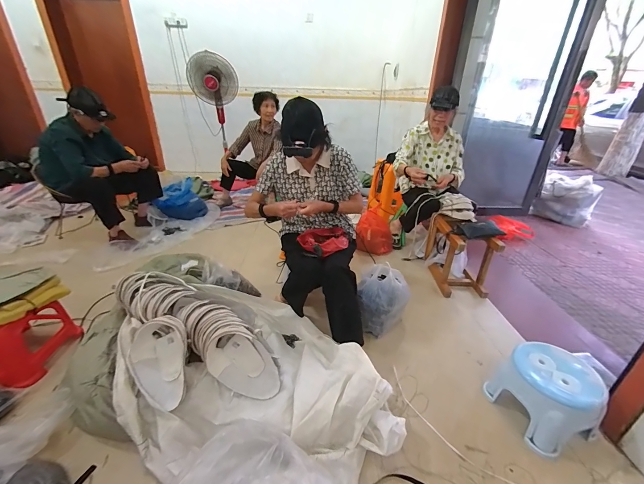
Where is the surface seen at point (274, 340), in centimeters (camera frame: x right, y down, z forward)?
(-17.1, 35.7, 105.3)

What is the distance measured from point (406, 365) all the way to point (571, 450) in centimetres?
52.4

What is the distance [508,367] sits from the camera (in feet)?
3.166

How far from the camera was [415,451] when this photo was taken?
34.18 inches

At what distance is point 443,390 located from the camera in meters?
1.052

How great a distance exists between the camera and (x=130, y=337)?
89.0cm

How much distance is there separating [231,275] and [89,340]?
0.573 metres

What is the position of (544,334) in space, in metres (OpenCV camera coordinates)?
(1.213, 0.505, 1.582)

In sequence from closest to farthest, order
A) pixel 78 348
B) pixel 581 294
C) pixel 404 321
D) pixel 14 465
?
1. pixel 14 465
2. pixel 78 348
3. pixel 404 321
4. pixel 581 294

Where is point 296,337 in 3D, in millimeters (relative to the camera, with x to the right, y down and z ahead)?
(-106, 393, 1196)

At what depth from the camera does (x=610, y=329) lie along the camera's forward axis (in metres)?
1.459

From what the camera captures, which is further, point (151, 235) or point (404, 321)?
point (151, 235)

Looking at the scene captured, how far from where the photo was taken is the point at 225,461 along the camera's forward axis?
65.8 cm

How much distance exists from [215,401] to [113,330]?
48.5 centimetres

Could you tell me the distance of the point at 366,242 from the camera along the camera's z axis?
192.5 cm

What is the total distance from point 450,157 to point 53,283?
7.322 ft

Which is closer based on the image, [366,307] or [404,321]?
[366,307]

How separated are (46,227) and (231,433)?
225.4 cm

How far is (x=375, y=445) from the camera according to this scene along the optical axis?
82.6 centimetres

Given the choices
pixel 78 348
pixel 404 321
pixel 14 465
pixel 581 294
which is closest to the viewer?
pixel 14 465

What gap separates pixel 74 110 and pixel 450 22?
258.6 cm

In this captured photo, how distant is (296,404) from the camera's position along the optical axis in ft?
2.786

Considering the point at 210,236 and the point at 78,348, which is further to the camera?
the point at 210,236
